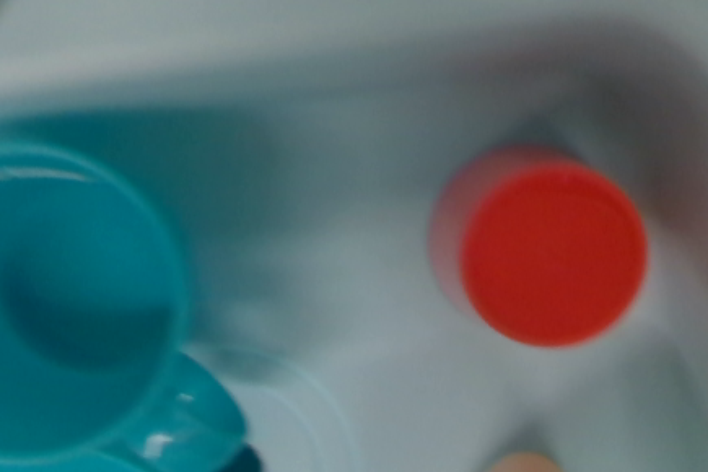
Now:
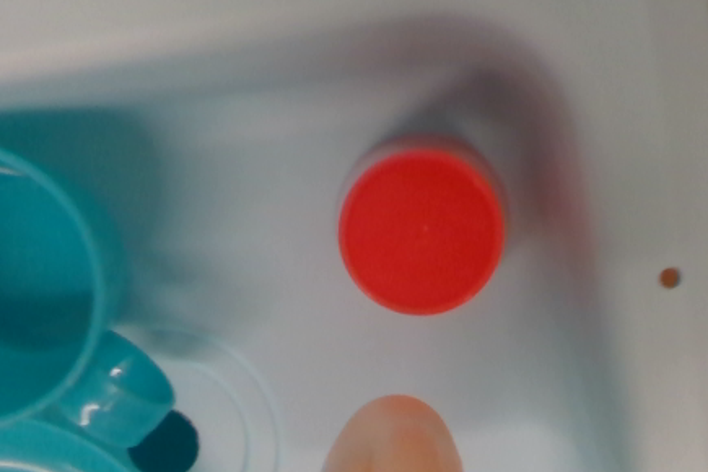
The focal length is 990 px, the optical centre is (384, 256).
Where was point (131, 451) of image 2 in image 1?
out of view
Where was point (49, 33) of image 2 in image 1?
[153, 26]
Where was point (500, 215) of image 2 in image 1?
[643, 242]
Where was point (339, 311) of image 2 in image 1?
[423, 338]
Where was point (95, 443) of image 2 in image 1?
out of view
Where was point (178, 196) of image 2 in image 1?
[253, 208]
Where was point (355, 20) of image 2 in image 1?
[493, 21]
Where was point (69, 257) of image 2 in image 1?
[133, 272]
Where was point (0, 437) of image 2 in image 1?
[53, 467]
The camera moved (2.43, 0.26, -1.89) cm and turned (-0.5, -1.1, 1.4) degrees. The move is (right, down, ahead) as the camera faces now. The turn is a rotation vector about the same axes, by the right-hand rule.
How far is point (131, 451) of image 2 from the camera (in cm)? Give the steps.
Match in image 1: out of view, so can't triangulate
Depth: about 24.3 cm
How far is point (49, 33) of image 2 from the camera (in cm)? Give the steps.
Match in image 1: (153, 26)
Lens distortion: small
Without the rotation = (153, 26) rotated by (0.5, 1.1, -1.4) degrees = (167, 23)
Disparity in x = 167 - 49 = 118 px
Pixels from centre = 167 - 384 = -217 px
Depth = (focal length * move right - pixels from centre * move ahead) / disparity = (990 * 2.43 - (-217) * (-1.89)) / 118 = (2405.7 - 410.13) / 118 = 1995.57 / 118 = 16.9 cm
